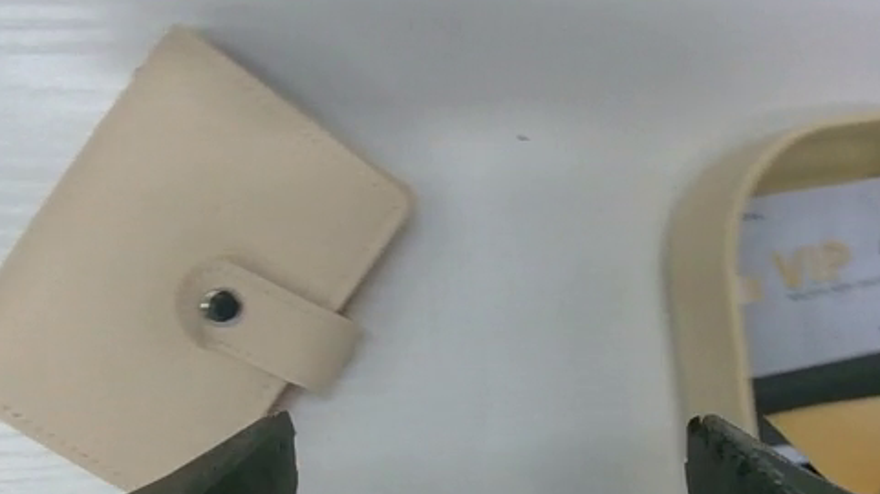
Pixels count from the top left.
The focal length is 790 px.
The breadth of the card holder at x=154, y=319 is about 8.3 centimeters.
